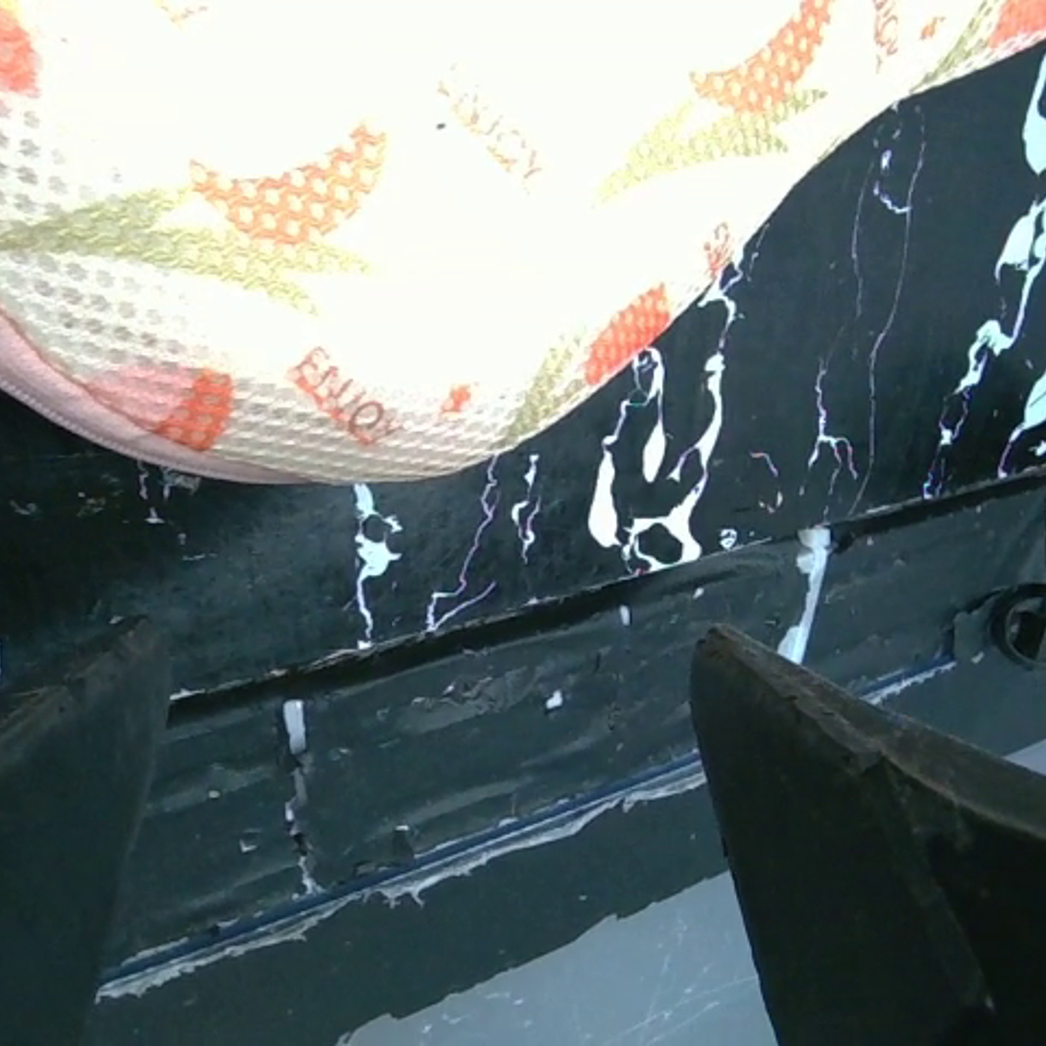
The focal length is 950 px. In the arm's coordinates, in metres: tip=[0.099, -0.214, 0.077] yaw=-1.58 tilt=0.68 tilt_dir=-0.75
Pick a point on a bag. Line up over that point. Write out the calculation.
Bag: at (293, 234)
Where the gripper would land: (288, 515)
Error right in the image: about -0.016 m
Error up in the image: about 0.062 m
Image right, in the arm's axes = (cos(yaw), sin(yaw)) = (cos(-1.58), sin(-1.58)) = (-0.009, -1.000)
Image up, in the arm's axes = (-sin(yaw), cos(yaw)) = (1.000, -0.009)
Move = error right * image right + error up * image up = -0.016 * (-0.009, -1.000) + 0.062 * (1.000, -0.009) = (0.062, 0.015) m
Target = tip + move = (0.099, -0.214) + (0.062, 0.015) = (0.161, -0.199) m
Length of the move = sqrt(0.062^2 + 0.015^2) = 0.064 m
Lined up before the move (within 0.02 m)? 0.064 >= 0.02, so no
